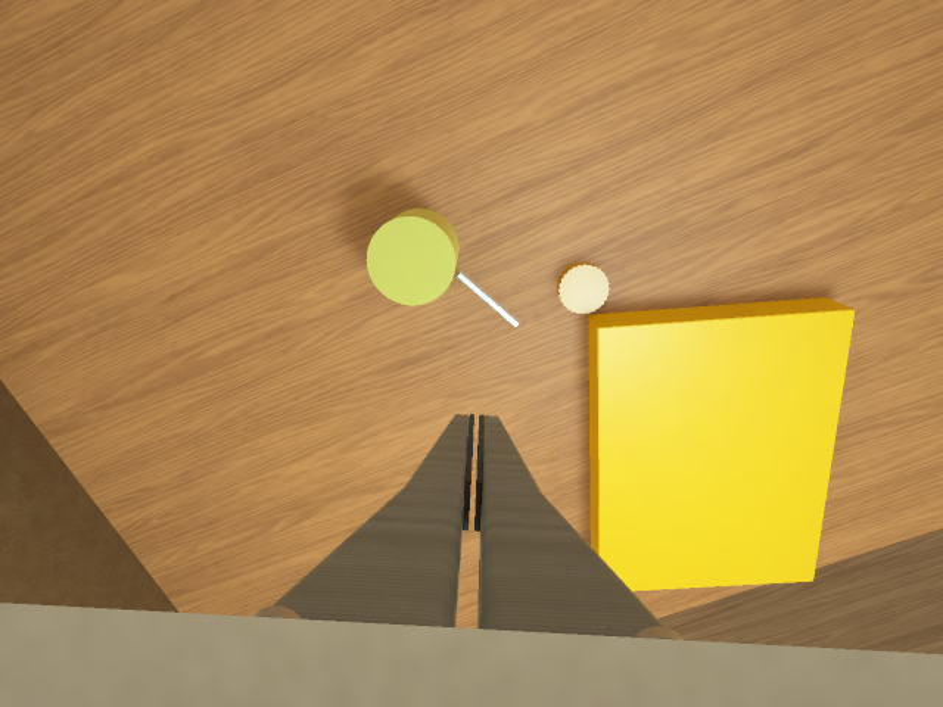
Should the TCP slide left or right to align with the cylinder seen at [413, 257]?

left

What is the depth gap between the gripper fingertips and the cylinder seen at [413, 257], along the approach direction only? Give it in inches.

around 10.7 in

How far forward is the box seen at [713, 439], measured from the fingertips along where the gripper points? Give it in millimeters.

around 306 mm

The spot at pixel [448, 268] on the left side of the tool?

yes

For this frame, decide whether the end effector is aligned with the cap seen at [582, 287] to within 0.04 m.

no

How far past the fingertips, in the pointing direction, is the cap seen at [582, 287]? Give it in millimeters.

around 329 mm

